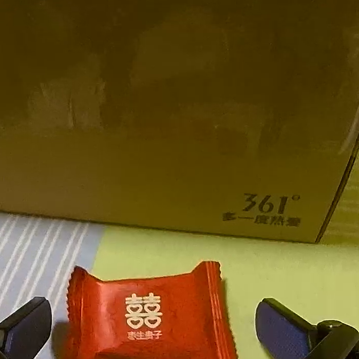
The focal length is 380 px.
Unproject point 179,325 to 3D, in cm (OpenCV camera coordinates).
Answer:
(0.0, 5.6, 14.2)

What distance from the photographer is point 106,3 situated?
0.344 feet

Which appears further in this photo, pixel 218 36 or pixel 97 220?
pixel 97 220

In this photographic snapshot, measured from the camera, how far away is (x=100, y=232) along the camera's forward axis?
7.56 inches

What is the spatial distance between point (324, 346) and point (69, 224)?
0.148m

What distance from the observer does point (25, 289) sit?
17.0 cm

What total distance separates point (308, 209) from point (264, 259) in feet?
0.109

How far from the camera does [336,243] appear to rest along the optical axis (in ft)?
0.601

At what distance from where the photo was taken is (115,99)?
0.435 feet

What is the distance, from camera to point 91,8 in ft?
0.349

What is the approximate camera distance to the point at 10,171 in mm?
171

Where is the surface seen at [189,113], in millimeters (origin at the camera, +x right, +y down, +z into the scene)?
(4, -23, 133)

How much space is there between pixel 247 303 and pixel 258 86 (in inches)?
3.74

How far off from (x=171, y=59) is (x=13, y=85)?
0.061 metres

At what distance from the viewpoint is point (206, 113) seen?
132 mm

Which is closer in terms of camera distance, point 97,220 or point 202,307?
point 202,307
